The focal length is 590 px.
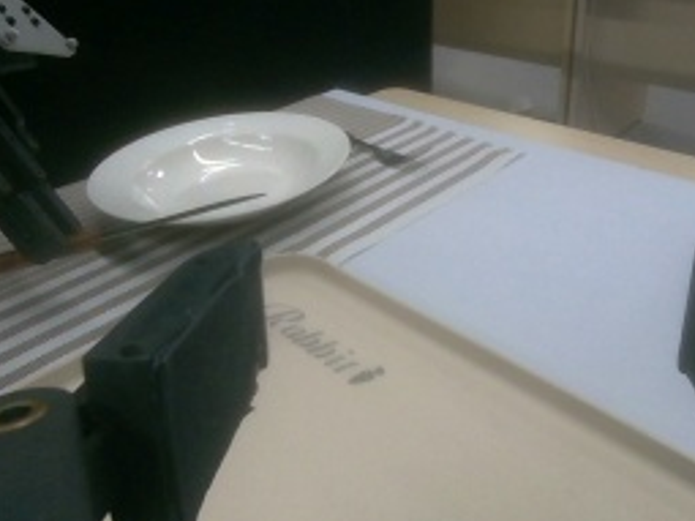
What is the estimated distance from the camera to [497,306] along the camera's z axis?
360mm

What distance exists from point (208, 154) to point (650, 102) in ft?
2.790

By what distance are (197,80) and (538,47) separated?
0.733 m

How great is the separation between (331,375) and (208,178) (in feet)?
0.901

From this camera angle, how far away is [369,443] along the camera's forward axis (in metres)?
0.281

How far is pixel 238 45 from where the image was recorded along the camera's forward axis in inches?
27.99

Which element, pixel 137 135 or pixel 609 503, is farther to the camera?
pixel 137 135

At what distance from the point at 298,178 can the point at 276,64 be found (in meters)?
0.314

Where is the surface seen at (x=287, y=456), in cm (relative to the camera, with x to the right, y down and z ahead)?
(-2.7, 9.0, 28.3)

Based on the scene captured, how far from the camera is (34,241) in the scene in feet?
1.167

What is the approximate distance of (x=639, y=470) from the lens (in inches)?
9.73

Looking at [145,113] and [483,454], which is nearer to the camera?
[483,454]

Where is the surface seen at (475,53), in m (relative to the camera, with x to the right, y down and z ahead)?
(0.277, -0.447, 1.235)

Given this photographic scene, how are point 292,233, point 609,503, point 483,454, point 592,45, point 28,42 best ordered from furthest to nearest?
point 592,45 → point 292,233 → point 28,42 → point 483,454 → point 609,503

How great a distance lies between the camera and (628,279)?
14.38 inches

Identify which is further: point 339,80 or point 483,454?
point 339,80

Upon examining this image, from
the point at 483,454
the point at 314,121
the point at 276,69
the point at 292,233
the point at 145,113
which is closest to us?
the point at 483,454

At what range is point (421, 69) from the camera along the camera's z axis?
0.930 meters

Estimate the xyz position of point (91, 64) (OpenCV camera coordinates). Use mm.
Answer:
(-254, -198, 619)

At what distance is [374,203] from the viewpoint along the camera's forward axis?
48.4 cm

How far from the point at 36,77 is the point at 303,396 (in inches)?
18.17

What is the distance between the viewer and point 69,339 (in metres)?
0.379

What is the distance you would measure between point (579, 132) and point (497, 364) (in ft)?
1.249
